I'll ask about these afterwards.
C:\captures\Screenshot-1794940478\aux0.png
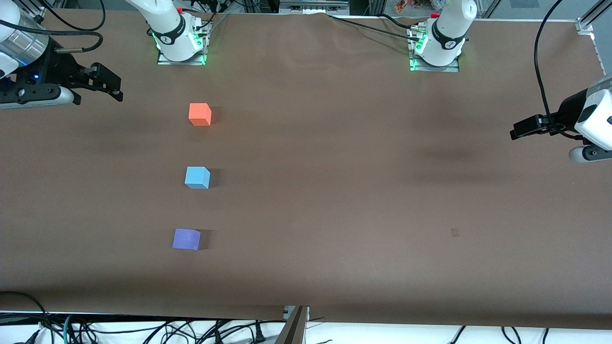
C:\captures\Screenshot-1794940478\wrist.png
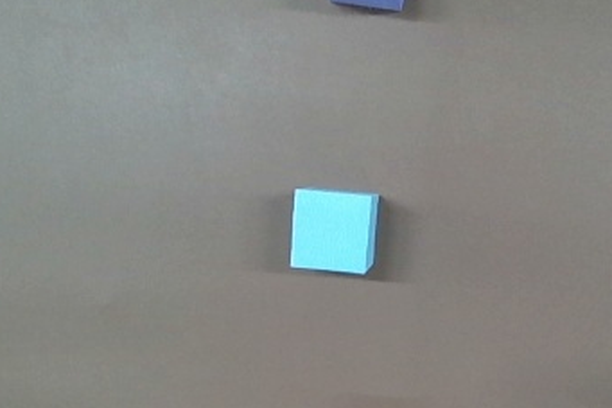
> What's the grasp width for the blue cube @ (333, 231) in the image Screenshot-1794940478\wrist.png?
7 centimeters
